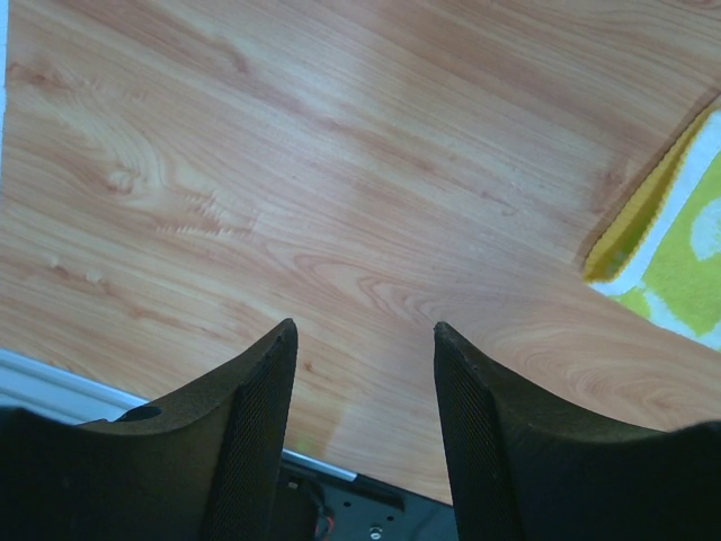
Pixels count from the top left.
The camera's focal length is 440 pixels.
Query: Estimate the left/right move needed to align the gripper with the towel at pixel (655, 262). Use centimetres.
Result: 16.9 cm to the right
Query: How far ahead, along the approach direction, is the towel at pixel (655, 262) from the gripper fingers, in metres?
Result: 0.091 m
